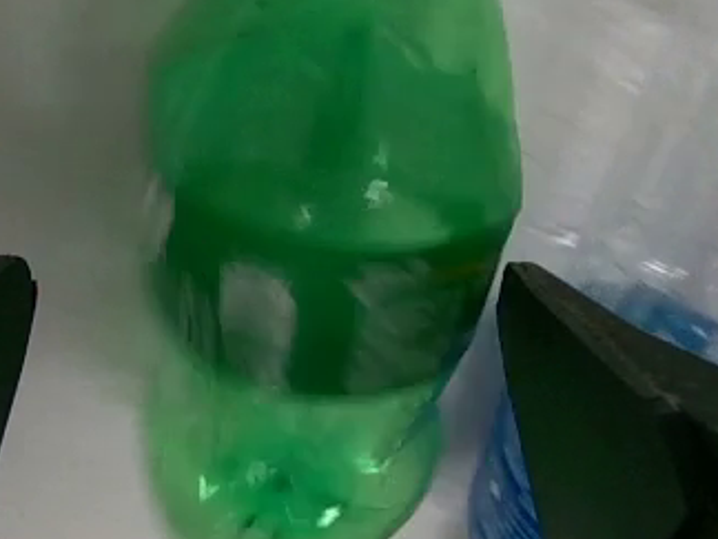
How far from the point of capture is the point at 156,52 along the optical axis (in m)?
0.16

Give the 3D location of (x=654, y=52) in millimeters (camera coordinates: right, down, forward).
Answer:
(62, -46, 184)

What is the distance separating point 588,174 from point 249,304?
0.348 feet

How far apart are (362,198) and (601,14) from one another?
3.35 inches

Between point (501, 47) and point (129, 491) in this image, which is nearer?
point (501, 47)

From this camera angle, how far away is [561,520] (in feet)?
0.40

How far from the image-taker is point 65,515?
24.8 cm

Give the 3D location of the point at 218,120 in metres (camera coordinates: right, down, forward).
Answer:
(-0.020, -0.021, 0.121)

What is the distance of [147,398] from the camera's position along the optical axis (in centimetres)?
22.3

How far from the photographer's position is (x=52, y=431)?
224 millimetres

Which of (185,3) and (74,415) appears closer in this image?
(185,3)

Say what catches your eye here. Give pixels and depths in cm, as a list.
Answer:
- blue-label bottle [708, 218]: 22.1 cm
- green bottle [342, 196]: 11.9 cm

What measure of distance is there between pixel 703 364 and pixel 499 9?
0.282 feet

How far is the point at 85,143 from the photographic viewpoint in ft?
0.56

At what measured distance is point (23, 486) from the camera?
0.776ft

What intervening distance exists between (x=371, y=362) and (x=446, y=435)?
0.425 ft

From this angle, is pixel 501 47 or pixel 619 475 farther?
pixel 501 47

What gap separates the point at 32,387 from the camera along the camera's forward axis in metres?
0.21
